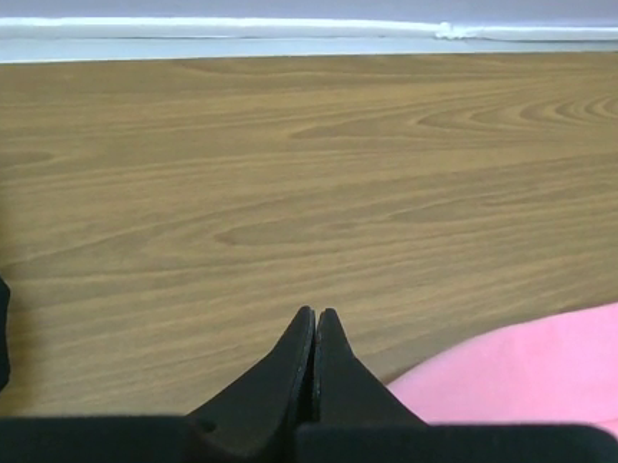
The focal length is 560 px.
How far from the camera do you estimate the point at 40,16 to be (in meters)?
0.391

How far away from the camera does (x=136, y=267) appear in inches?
12.70

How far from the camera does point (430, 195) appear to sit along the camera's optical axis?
38.5 cm

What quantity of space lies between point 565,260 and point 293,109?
0.218 meters

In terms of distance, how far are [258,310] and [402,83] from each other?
21.3cm

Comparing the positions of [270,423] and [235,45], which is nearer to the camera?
[270,423]

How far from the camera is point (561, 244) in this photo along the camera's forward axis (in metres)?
0.390

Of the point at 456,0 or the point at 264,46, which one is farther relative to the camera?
the point at 456,0

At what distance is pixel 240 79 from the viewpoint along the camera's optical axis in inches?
15.67

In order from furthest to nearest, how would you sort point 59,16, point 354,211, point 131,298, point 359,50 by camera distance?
point 359,50 > point 59,16 > point 354,211 > point 131,298

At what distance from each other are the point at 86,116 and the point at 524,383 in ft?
1.028

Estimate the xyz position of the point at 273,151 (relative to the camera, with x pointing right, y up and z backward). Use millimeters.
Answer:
(-23, 53, -376)

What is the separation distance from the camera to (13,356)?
0.951 feet

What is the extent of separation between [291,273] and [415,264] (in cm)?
8.1

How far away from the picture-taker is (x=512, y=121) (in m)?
0.434

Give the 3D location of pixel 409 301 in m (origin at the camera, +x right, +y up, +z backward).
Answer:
(0.063, -0.044, -0.347)

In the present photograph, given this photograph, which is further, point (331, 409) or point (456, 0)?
point (456, 0)

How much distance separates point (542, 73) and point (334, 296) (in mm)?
280

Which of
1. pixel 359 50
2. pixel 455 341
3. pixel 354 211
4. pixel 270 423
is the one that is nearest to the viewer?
pixel 270 423

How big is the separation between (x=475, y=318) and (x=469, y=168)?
11.5 cm

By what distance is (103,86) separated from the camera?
373 millimetres

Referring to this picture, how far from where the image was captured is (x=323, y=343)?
114 millimetres

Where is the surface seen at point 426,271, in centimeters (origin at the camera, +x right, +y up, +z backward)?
(7.6, -2.6, -35.8)
